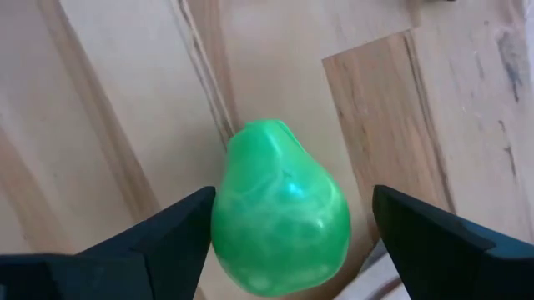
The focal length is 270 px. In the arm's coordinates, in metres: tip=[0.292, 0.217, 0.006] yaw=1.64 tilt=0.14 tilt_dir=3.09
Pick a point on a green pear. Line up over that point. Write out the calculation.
Green pear: pixel (279, 217)
Spot straight below the gripper: (295, 197)
Offset right in the picture ≈ -0.009 m
Offset up in the picture ≈ 0.005 m, ignoring height (the point only appears below the landing spot because of the viewpoint)
Picture right, in the arm's axes = (cos(yaw), sin(yaw)) = (cos(1.64), sin(1.64)) = (-0.069, 0.998)
Picture up, in the arm's axes = (-sin(yaw), cos(yaw)) = (-0.998, -0.069)
Move = offset right · picture right + offset up · picture up = -0.009 · (-0.069, 0.998) + 0.005 · (-0.998, -0.069) = (-0.004, -0.009) m
New position = tip + move = (0.292, 0.217) + (-0.004, -0.009) = (0.288, 0.208) m
Length of the move = √((-0.004)² + (-0.009)²) = 0.010 m
Lined up already (within 0.02 m)? 0.010 < 0.02, so yes
